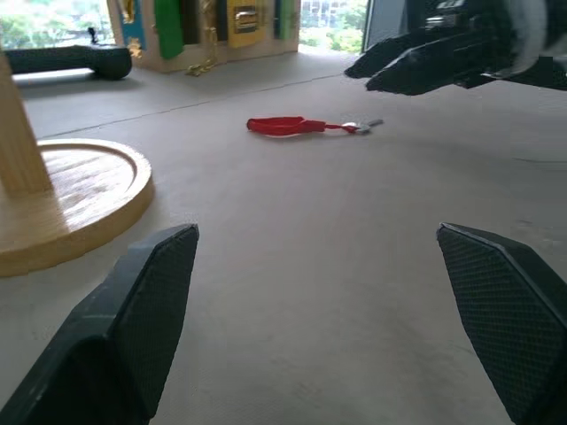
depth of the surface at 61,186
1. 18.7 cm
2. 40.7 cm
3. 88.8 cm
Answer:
1. 18.7 cm
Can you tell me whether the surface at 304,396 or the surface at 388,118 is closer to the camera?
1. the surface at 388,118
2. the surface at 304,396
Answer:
2. the surface at 304,396
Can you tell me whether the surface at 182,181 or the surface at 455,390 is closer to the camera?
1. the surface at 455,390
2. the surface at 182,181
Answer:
1. the surface at 455,390
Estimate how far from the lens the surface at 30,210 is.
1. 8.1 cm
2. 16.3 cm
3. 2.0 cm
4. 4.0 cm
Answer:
2. 16.3 cm
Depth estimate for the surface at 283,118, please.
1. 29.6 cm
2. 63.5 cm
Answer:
1. 29.6 cm
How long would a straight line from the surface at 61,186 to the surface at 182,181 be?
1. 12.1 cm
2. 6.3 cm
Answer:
2. 6.3 cm
